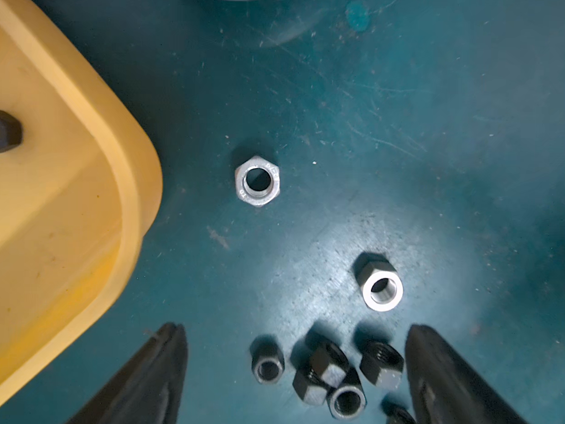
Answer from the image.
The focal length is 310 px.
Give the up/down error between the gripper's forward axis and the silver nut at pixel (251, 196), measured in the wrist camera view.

0.3 cm up

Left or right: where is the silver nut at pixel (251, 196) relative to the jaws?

left

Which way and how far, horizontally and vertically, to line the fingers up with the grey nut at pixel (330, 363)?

1.9 cm right; 8.0 cm down

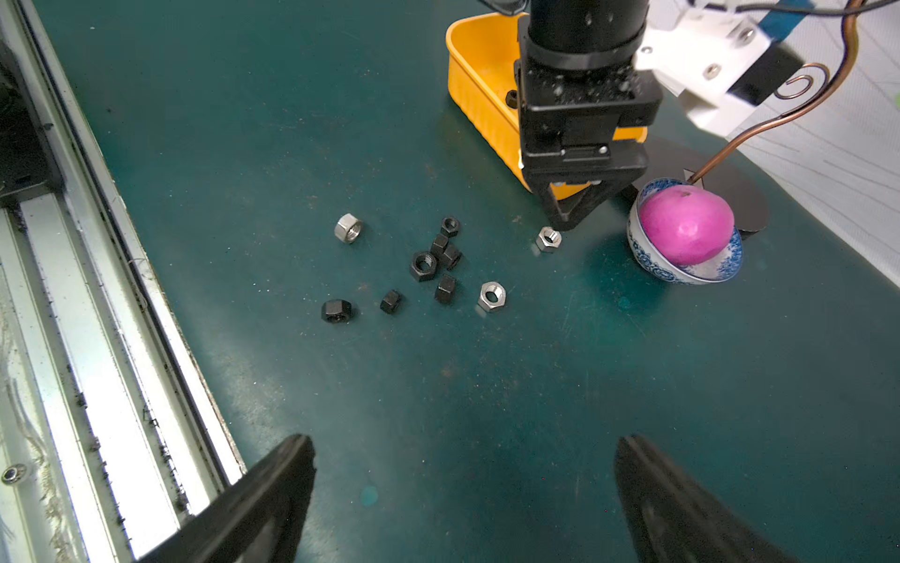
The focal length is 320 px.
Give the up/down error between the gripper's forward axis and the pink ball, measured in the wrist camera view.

0.1 cm up

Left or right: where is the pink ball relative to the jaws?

right

